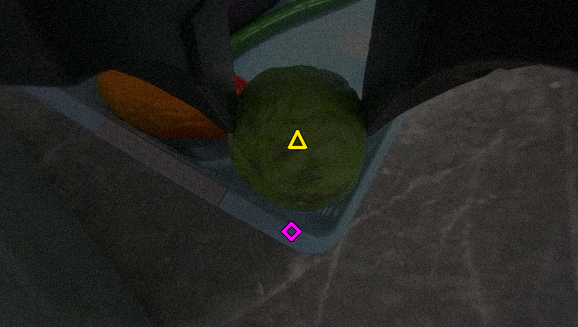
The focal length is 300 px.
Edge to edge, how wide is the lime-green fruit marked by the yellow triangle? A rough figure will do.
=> 6 cm
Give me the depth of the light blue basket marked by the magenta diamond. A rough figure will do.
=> 16 cm
